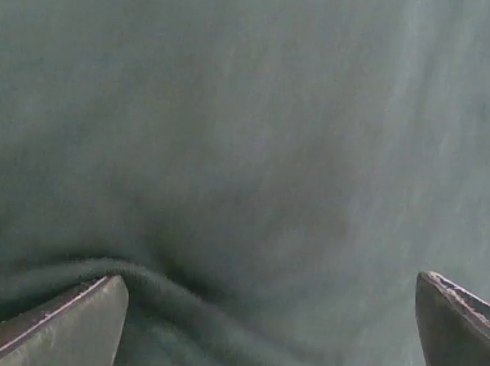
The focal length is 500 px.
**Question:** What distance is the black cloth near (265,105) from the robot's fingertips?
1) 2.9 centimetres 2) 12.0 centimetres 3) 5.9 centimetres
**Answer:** 3) 5.9 centimetres

